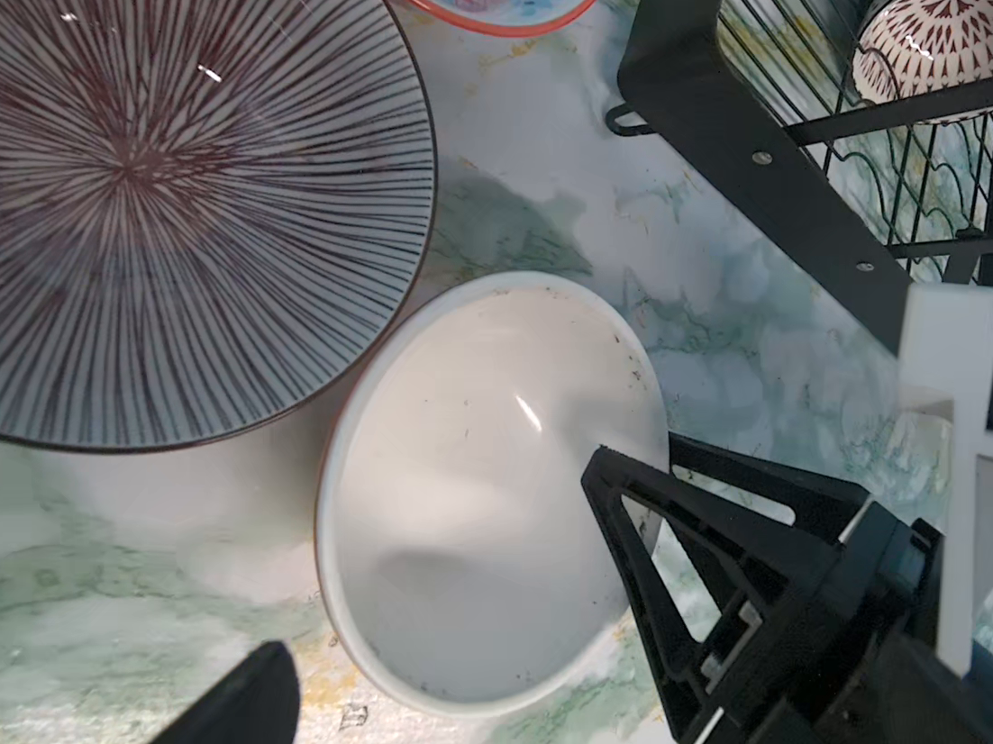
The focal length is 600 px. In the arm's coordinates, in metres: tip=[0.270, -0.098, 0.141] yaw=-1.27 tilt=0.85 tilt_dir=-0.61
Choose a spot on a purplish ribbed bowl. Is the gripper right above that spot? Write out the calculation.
Purplish ribbed bowl: pixel (60, 133)
Going straight down, the gripper lands at: (307, 510)
Offset right in the image ≈ -0.060 m
Offset up in the image ≈ 0.097 m
Image right, in the arm's axes = (cos(yaw), sin(yaw)) = (cos(-1.27), sin(-1.27)) = (0.296, -0.955)
Image up, in the arm's axes = (-sin(yaw), cos(yaw)) = (0.955, 0.296)
Move = offset right * image right + offset up * image up = -0.060 * (0.296, -0.955) + 0.097 * (0.955, 0.296) = (0.075, 0.086) m
New position = tip + move = (0.270, -0.098) + (0.075, 0.086) = (0.345, -0.012) m
Length of the move = sqrt(0.075^2 + 0.086^2) = 0.114 m
Lined up (within 0.02 m)? 0.114 >= 0.02, so no
